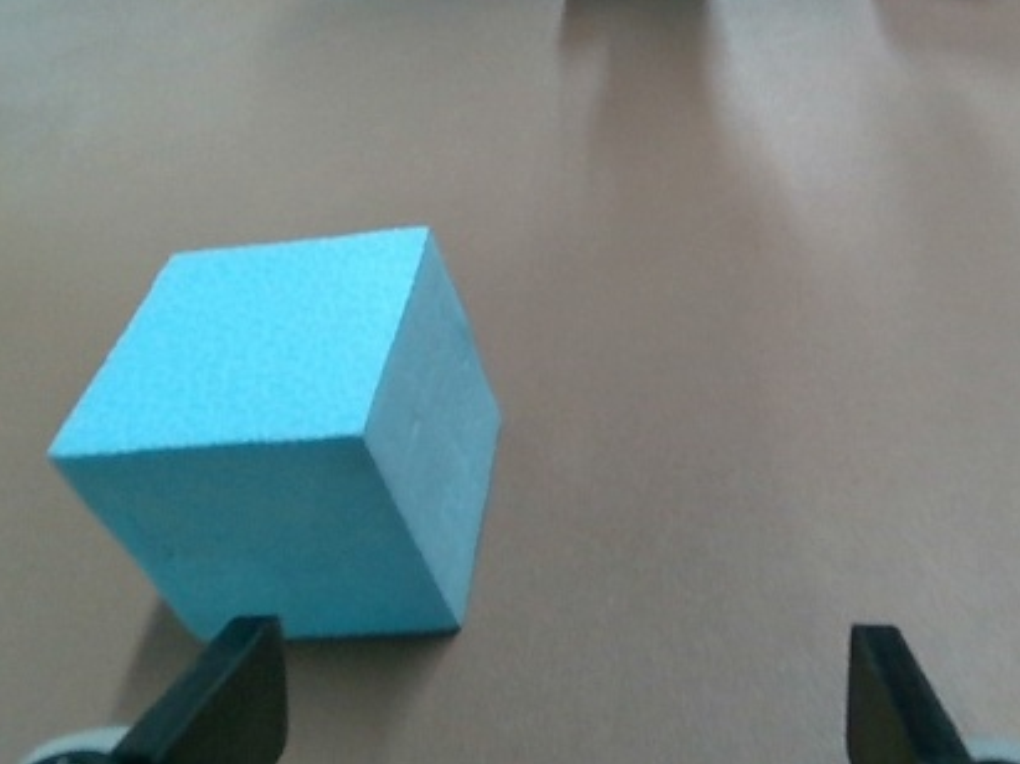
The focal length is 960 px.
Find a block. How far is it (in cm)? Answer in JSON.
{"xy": [281, 432], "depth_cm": 16.6}
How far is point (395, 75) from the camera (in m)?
0.405
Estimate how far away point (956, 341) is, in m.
0.244
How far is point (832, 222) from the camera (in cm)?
28.9
